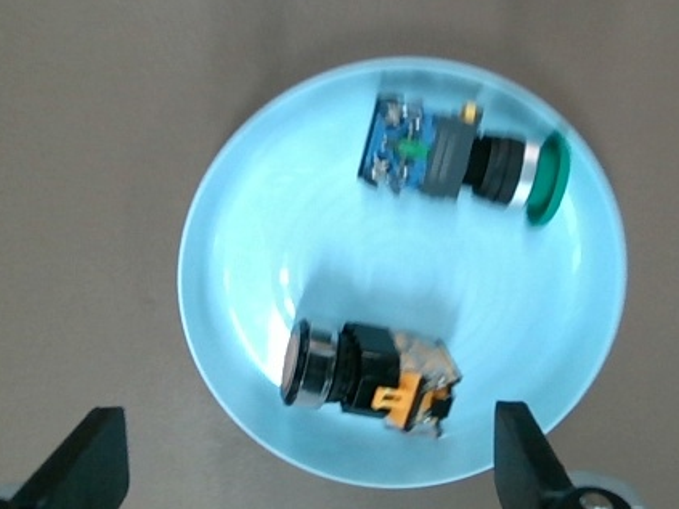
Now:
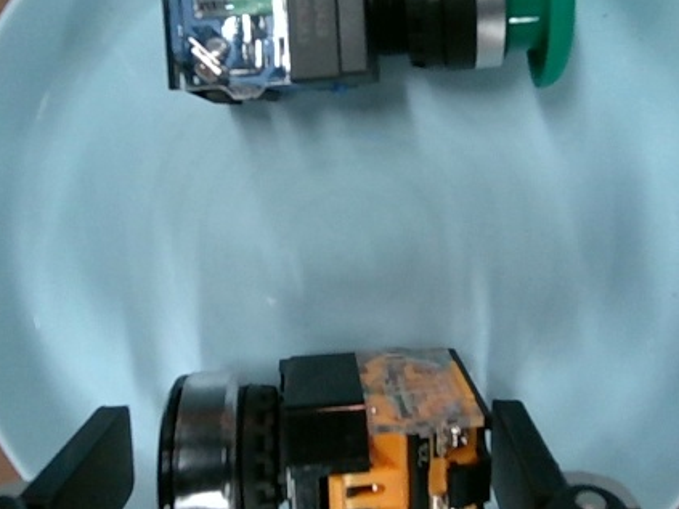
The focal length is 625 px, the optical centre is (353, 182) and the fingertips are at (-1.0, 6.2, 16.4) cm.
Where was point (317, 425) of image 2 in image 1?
[377, 361]
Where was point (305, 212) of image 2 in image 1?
[384, 247]
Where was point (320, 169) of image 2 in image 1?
[399, 227]
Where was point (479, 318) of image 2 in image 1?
[457, 326]
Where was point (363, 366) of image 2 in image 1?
[395, 336]
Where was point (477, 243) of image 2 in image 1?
[469, 288]
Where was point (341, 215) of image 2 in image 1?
[402, 254]
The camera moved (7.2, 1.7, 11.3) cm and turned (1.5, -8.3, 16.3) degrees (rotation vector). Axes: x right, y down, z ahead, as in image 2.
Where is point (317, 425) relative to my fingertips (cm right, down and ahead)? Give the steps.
In image 1: (377, 361)
Lens distortion: small
Without the rotation = (377, 361) rotated by (-1.5, 8.3, -16.3) degrees = (522, 355)
Disparity in x = 522 - 317 = 205 px
Pixels from centre = 522 - 353 = 169 px
Depth = (focal length · move right - pixels from centre · move ahead) / disparity = (625 · 7.2 - 169 · 11.3) / 205 = (4500 - 1909.7) / 205 = 2590.3 / 205 = 12.6 cm
Right of the camera = (x - centre x) · depth / focal length = (317 - 353) · 12.6 / 625 = -0.7 cm
Down from the camera = (y - centre y) · depth / focal length = (425 - 182) · 12.6 / 625 = 4.9 cm
From the fingertips = (right, down, depth) - fingertips = (-0.7, 4.9, 12.6) - (-1.0, 6.2, 16.4) = (0.3, -1.3, -3.8) cm
Is that point where the fingertips would close? maybe
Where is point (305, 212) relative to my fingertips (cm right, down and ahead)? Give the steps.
In image 1: (384, 247)
Lens distortion: small
Without the rotation = (384, 247) rotated by (-1.5, 8.3, -16.3) degrees = (495, 240)
Disparity in x = 495 - 305 = 190 px
Pixels from centre = 495 - 353 = 142 px
Depth = (focal length · move right - pixels from centre · move ahead) / disparity = (625 · 7.2 - 142 · 11.3) / 190 = (4500 - 1604.6) / 190 = 2895.4 / 190 = 15.2 cm
Right of the camera = (x - centre x) · depth / focal length = (305 - 353) · 15.2 / 625 = -1.2 cm
Down from the camera = (y - centre y) · depth / focal length = (212 - 182) · 15.2 / 625 = 0.7 cm
From the fingertips = (right, down, depth) - fingertips = (-1.2, 0.7, 15.2) - (-1.0, 6.2, 16.4) = (-0.2, -5.5, -1.2) cm
Is that point where the fingertips would close? no
